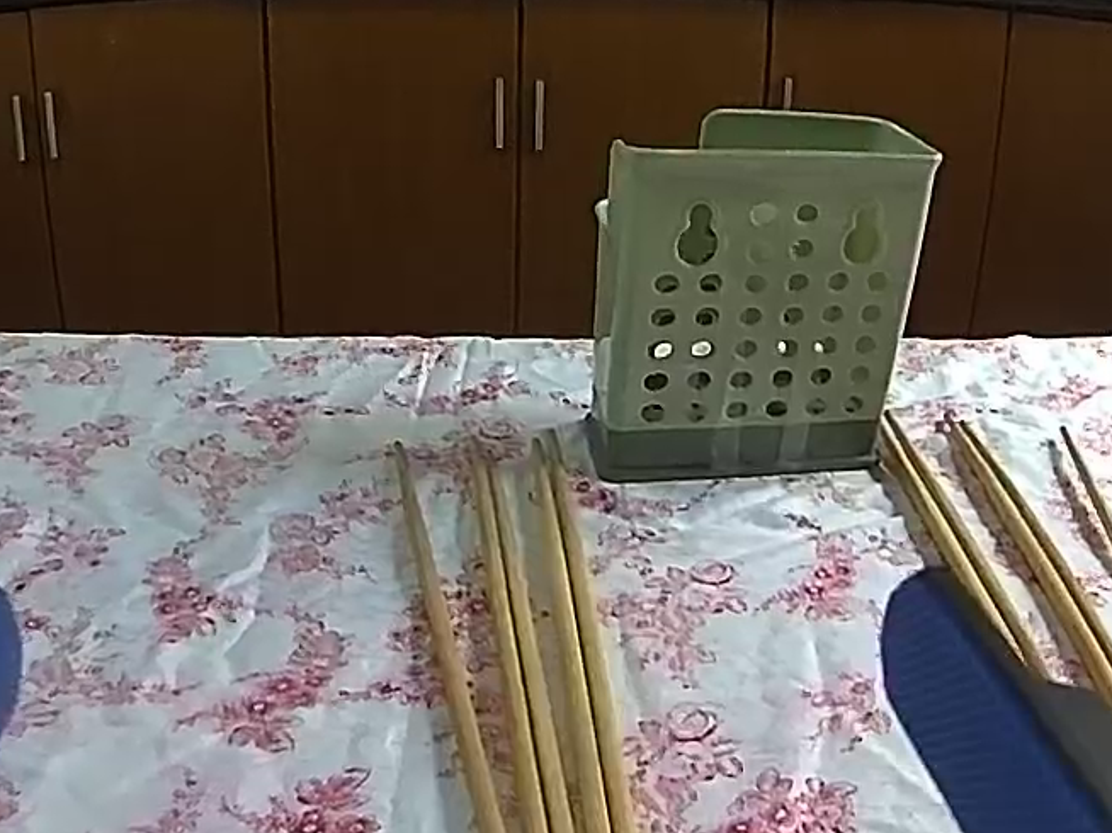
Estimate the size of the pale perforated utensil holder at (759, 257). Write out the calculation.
Physical size ≈ 15.5 cm
Opposite edges: (757, 472), (771, 112)
Size in pixels = √((771 − 757)² + (472 − 112)²) = 360 px
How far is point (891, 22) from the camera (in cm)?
147.9
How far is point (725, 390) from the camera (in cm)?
41.8
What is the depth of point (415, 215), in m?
1.604
